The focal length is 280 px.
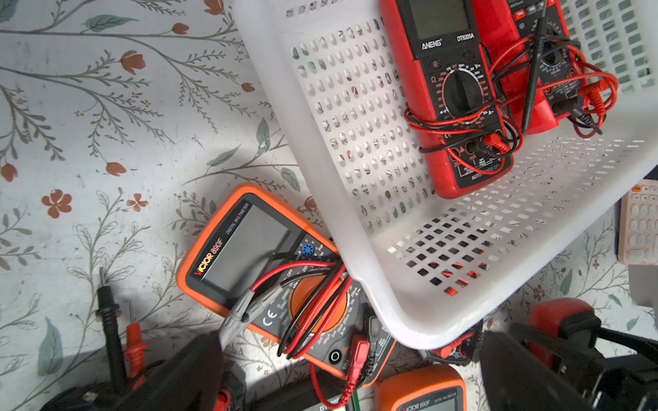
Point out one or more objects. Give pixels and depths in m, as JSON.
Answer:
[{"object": "basket", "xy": [259, 53], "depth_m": 0.132}, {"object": "orange meter", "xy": [265, 265], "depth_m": 0.197}]

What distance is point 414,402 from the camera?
0.231 meters

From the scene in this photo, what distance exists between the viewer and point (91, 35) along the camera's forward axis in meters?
0.201

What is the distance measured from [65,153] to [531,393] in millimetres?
276

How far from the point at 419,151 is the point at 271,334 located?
18.6 cm

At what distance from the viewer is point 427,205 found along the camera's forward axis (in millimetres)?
272

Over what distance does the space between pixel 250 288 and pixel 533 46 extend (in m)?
0.300

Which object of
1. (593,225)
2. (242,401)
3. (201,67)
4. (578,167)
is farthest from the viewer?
(593,225)

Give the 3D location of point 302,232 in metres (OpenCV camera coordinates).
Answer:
(-0.019, 0.018, 0.203)

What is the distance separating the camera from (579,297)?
13.35 inches

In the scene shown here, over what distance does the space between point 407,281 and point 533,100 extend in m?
0.195

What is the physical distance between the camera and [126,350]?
0.190 metres

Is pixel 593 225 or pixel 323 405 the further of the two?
pixel 593 225

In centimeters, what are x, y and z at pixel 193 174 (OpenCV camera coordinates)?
(-10.4, -2.3, 22.1)

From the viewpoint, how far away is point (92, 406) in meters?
0.182

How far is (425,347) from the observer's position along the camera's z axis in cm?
16.2

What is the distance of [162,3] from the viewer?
0.694 feet
